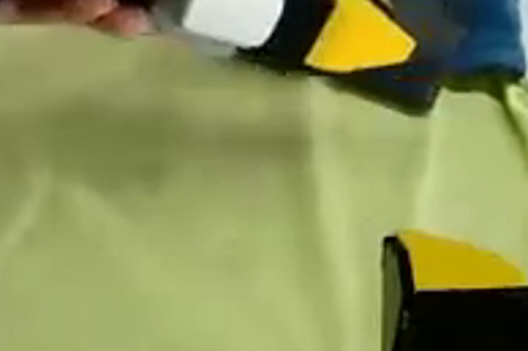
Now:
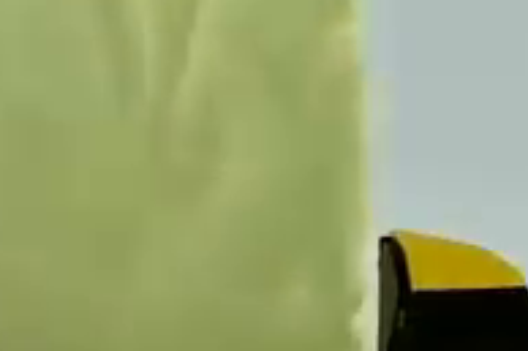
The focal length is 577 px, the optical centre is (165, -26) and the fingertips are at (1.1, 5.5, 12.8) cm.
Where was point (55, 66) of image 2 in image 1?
[252, 324]
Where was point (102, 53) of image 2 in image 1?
[301, 310]
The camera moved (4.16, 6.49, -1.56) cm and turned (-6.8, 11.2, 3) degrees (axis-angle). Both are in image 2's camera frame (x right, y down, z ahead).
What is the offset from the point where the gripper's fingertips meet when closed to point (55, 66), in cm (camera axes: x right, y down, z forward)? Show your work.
Match in image 1: (252, 324)
Lens distortion: too large to triangulate
Depth by eye ≈ 20.6 cm
Right of the camera = (x − centre x) × depth / focal length = (55 − 165) × 20.6 / 577 = -3.9 cm
Down from the camera = (y − centre y) × depth / focal length = (66 − (-26)) × 20.6 / 577 = 3.3 cm
Offset = (right, down, depth) − fingertips = (-3.9, 3.3, 20.6) − (1.1, 5.5, 12.8) = (-5.0, -2.2, 7.8) cm
Between the fingers? no
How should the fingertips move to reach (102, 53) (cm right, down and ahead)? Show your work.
Match in image 1: (301, 310)
Lens distortion: too large to triangulate
Depth by eye ≈ 21.1 cm
Right of the camera = (x − centre x) × depth / focal length = (102 − 165) × 21.1 / 577 = -2.3 cm
Down from the camera = (y − centre y) × depth / focal length = (53 − (-26)) × 21.1 / 577 = 2.9 cm
Offset = (right, down, depth) − fingertips = (-2.3, 2.9, 21.1) − (1.1, 5.5, 12.8) = (-3.4, -2.6, 8.3) cm
Between the fingers? no
